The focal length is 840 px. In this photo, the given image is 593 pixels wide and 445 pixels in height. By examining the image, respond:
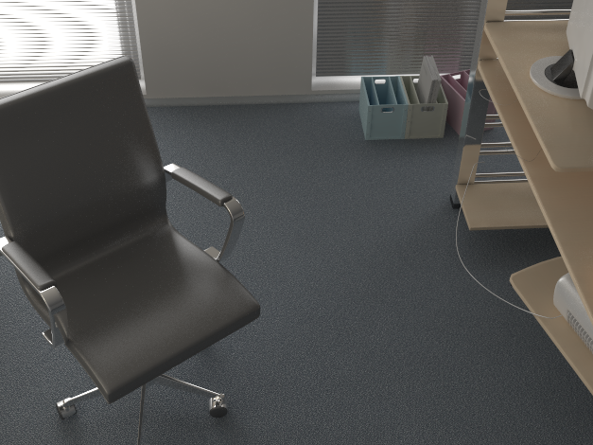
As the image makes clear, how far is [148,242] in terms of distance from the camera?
2642mm

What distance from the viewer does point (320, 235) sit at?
11.1ft

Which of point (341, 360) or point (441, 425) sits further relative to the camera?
point (341, 360)

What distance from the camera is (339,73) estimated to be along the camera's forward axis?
13.5ft

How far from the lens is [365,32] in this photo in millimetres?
3970

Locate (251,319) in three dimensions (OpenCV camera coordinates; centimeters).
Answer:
(-13, 27, 241)

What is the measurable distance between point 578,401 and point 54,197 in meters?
1.80

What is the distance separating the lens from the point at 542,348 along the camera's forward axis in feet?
9.75

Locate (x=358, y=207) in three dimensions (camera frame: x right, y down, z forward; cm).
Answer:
(26, -6, 352)

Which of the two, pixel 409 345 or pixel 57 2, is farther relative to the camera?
pixel 57 2

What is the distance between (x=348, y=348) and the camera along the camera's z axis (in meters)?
2.97

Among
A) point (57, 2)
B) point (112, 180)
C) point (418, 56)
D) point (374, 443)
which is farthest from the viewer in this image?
point (418, 56)

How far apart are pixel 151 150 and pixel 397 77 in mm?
1759

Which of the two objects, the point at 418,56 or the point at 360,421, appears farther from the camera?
the point at 418,56

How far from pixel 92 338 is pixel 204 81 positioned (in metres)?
1.99

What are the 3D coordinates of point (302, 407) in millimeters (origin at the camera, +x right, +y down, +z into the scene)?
(20, 602, 2790)

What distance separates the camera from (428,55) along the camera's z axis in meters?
4.08

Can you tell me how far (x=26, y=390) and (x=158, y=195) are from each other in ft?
2.68

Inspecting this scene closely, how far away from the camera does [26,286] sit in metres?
2.48

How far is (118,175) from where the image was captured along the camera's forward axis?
2471 millimetres

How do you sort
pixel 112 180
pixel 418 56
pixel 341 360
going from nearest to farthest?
1. pixel 112 180
2. pixel 341 360
3. pixel 418 56

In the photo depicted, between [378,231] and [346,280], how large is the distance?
0.31 metres

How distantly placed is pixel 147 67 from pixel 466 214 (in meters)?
1.67
